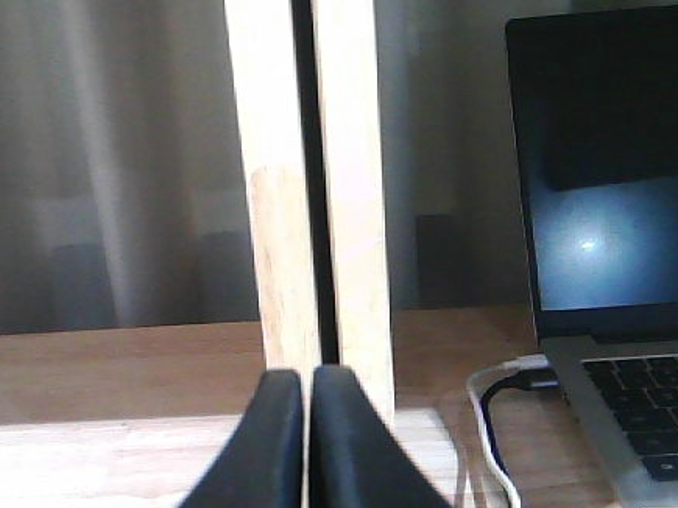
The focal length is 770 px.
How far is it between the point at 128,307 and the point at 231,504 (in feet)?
1.898

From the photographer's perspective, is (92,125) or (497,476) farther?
(92,125)

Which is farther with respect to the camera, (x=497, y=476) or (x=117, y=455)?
(x=117, y=455)

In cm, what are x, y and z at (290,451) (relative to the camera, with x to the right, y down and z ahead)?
(-0.6, 2.3, 9.2)

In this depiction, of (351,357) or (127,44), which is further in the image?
(127,44)

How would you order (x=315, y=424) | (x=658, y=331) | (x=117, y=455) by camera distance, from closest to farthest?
(x=315, y=424), (x=117, y=455), (x=658, y=331)

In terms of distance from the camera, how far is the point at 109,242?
62.5cm

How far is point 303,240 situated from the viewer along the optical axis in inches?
8.94

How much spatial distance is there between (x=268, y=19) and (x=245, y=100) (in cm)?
2.3

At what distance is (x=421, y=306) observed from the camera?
25.93 inches

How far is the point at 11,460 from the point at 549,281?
0.340m

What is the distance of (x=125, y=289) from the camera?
635 millimetres

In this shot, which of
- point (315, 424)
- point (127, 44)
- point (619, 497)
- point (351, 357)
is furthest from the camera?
point (127, 44)

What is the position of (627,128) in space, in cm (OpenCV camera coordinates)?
(18.1, -7.9, 49.4)

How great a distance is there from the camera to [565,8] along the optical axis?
0.542 metres

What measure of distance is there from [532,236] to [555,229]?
0.015m

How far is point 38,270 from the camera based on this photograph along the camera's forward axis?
642 mm

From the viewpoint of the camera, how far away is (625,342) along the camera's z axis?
1.576ft

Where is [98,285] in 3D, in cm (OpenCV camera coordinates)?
(-20.1, 2.7, 64.2)

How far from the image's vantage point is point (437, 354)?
1.643ft

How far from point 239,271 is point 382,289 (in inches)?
16.30

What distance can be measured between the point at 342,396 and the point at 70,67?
54.7cm

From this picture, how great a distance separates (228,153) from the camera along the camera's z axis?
0.611 metres
